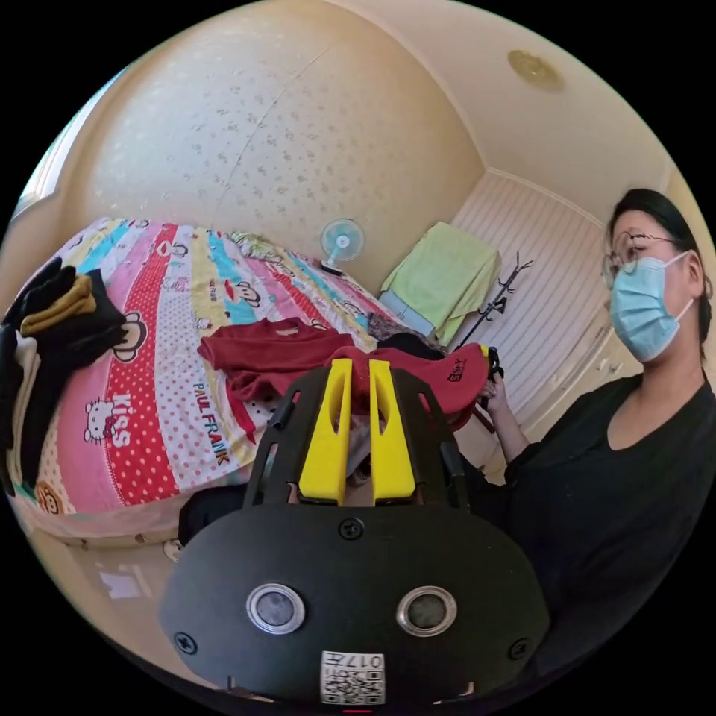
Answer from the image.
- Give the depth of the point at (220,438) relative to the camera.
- 34 cm.
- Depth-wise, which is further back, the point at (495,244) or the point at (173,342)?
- The point at (495,244).
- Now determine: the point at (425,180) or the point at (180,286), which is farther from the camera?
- The point at (425,180).
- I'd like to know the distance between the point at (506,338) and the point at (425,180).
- 231 cm.
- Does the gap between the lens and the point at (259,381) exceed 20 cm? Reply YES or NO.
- YES.
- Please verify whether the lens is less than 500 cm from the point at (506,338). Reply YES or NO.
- YES.
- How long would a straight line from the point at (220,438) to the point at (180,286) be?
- 67 cm.
